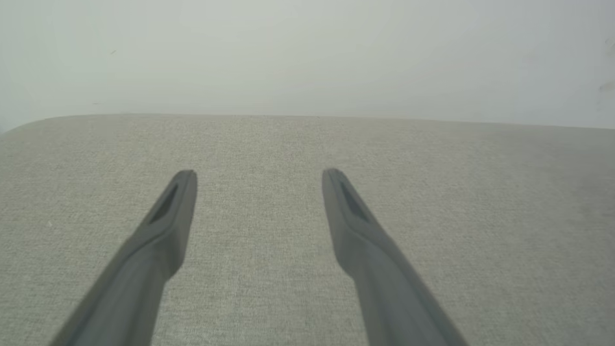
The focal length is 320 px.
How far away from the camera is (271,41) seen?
0.605 meters

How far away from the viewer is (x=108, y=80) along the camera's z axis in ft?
2.016

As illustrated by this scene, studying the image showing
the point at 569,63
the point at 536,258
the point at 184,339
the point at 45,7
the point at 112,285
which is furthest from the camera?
the point at 569,63

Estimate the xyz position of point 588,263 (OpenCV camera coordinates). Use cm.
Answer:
(22.4, 7.3, 27.2)

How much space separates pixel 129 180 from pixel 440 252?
292 mm

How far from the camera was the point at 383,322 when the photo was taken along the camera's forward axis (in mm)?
66

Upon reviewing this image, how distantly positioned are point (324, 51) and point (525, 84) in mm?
445

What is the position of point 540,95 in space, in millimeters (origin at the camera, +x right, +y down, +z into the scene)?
(508, -172, 731)

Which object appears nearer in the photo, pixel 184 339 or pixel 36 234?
pixel 184 339

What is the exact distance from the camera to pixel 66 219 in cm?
25.2

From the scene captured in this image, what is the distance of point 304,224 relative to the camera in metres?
0.276

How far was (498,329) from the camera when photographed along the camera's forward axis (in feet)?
0.728

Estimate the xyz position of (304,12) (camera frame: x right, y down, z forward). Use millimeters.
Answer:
(-6, -302, 580)

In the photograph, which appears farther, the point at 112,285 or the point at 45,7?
the point at 45,7

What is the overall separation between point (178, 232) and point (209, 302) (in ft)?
0.496

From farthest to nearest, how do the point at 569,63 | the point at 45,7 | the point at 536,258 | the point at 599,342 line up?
the point at 569,63 > the point at 45,7 > the point at 536,258 > the point at 599,342

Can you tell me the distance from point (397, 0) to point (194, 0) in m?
0.377

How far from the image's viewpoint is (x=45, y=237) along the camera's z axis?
23.4cm

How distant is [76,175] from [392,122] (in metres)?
0.421

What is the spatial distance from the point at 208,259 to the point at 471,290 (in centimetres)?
19.3

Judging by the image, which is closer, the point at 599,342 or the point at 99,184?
the point at 599,342

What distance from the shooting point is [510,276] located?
0.838 ft

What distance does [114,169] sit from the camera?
31.9 cm
